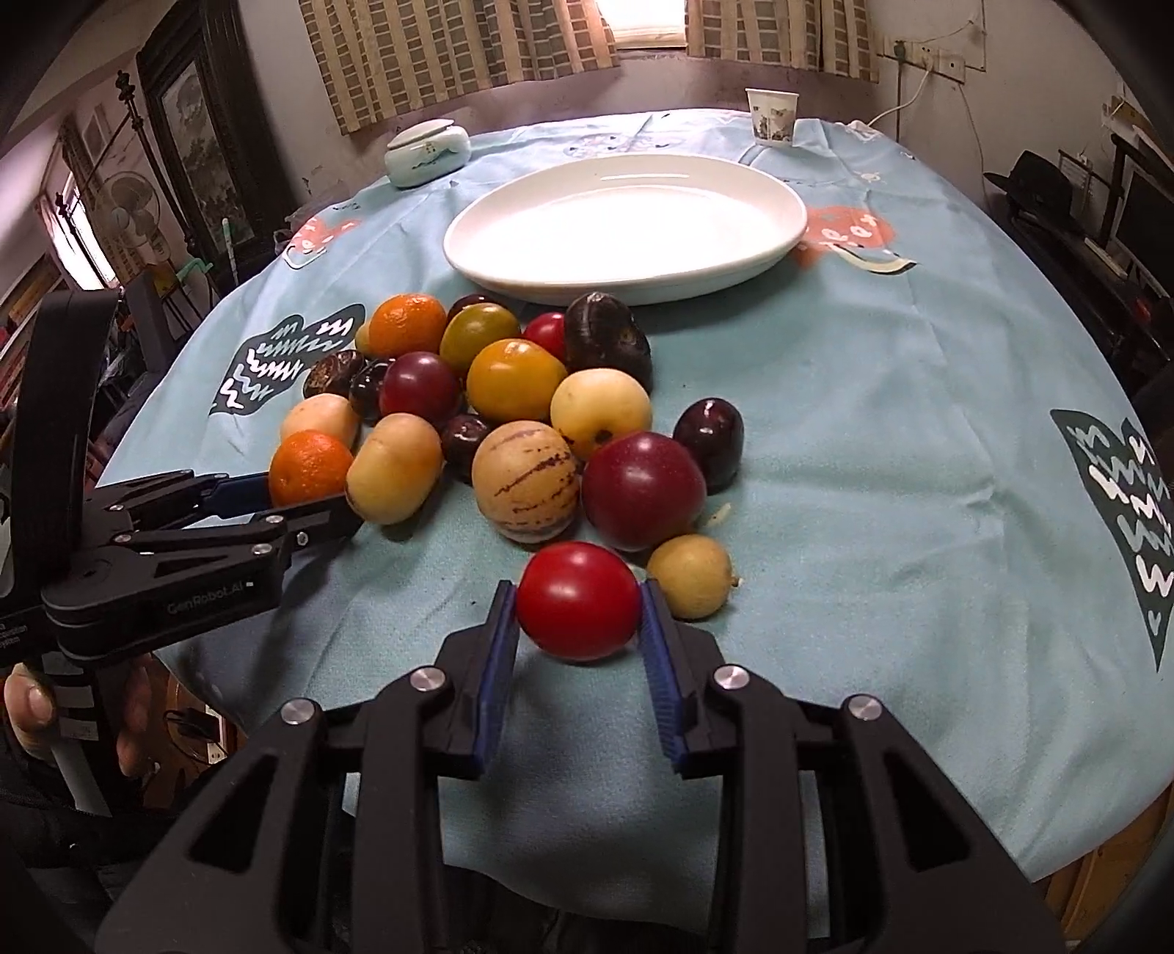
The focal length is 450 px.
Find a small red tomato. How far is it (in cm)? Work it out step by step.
Pixel: (577, 591)
Edge pixels: (560, 657), (597, 546)
Size in pixels = sqrt((597 - 560)**2 + (657 - 546)**2) = 117 px
True size ~ 3.0 cm
Distance = focal length * true size / size in pixels = 450 * 3.0 / 117 = 11.5 cm
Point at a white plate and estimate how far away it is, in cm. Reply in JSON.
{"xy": [642, 227], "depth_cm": 29.5}
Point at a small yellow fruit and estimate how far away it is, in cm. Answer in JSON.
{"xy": [690, 568], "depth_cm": 12.7}
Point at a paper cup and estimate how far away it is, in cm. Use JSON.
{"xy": [780, 117], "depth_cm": 39.7}
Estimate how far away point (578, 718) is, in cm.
12.1
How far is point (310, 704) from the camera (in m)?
0.062
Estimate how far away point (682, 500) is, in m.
0.132
